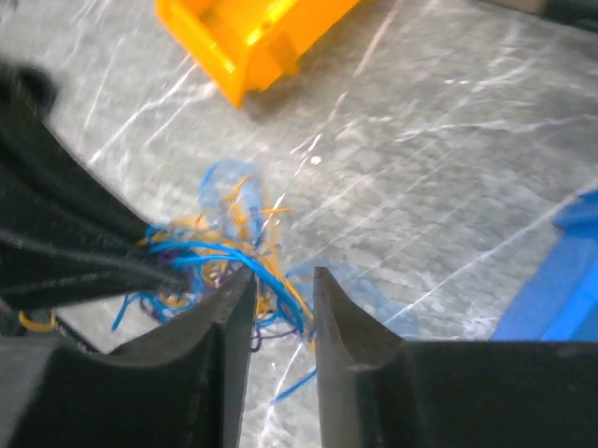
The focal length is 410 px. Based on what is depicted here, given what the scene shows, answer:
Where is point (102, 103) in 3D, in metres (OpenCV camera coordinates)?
(-0.193, -0.119, 0.394)

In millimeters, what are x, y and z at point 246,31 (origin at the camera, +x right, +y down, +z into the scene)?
(-47, -172, 359)

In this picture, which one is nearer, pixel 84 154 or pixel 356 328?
pixel 356 328

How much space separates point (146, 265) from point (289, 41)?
204mm

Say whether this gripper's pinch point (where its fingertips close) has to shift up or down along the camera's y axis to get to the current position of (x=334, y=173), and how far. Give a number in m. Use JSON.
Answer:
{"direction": "up", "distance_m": 0.060}

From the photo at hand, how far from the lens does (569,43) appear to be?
0.978 ft

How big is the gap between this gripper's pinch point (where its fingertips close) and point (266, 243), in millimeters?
199

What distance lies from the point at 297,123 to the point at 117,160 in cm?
18.0

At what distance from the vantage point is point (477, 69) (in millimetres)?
313

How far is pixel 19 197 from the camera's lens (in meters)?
0.130

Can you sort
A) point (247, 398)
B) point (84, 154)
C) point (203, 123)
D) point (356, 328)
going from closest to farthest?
point (356, 328)
point (247, 398)
point (203, 123)
point (84, 154)

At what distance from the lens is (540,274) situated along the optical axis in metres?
0.281

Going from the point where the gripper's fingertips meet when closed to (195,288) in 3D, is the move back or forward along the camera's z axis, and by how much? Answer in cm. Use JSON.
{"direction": "forward", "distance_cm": 4.2}

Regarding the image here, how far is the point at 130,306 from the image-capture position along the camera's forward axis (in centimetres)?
37.6

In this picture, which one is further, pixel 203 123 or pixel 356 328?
pixel 203 123

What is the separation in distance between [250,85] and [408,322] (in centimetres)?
22.6

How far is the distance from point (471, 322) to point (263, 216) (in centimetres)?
18.5

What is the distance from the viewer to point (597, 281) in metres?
0.189

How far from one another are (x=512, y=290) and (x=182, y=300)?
238mm

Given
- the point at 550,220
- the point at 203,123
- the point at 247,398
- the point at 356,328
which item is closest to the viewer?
the point at 356,328

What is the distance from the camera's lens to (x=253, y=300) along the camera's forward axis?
132 mm

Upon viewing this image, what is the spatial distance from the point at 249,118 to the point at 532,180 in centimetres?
23.3

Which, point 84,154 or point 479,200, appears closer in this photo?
point 479,200

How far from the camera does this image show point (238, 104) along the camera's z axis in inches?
12.78

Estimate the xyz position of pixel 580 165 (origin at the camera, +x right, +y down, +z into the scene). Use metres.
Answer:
(0.205, -0.043, 0.292)

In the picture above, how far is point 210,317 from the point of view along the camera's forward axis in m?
0.092

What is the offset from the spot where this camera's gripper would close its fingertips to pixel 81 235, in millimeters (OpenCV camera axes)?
(-75, -14, 1)
